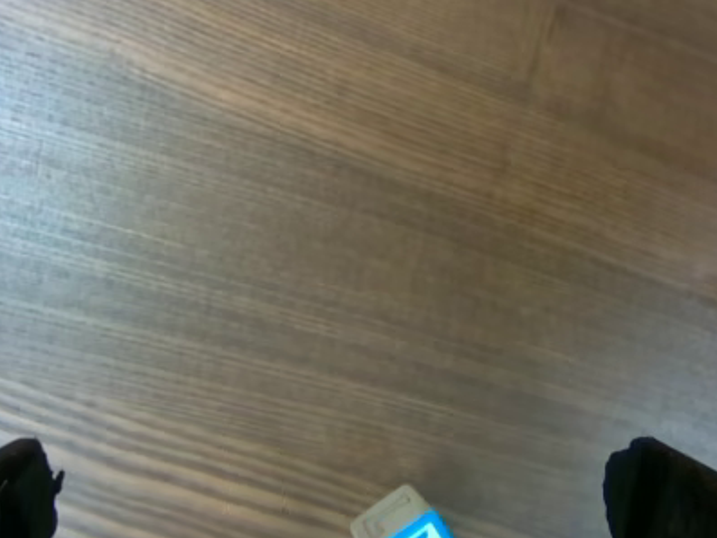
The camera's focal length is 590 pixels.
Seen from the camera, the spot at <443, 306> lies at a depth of 10 inches.
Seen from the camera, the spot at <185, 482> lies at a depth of 9 inches.
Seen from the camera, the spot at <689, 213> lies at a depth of 11 inches.
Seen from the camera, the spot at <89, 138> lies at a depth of 9 inches.
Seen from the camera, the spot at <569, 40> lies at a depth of 10 inches.
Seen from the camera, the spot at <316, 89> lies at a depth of 9 inches.
